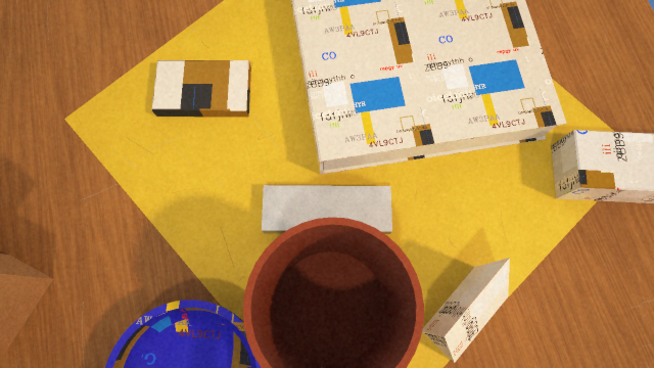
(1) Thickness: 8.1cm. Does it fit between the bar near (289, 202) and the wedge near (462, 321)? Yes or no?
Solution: No.
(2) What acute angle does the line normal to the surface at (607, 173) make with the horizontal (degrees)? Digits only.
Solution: 90
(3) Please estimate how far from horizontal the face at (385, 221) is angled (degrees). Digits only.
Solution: 0
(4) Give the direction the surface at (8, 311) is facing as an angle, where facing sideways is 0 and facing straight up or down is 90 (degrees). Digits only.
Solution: 0
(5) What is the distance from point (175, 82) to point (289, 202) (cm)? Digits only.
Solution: 11.0
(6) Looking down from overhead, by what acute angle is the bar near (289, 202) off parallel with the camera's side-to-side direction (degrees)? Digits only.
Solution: 0
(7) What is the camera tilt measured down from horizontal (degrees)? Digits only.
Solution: 74
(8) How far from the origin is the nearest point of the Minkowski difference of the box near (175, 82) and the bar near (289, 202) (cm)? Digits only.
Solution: 5.1
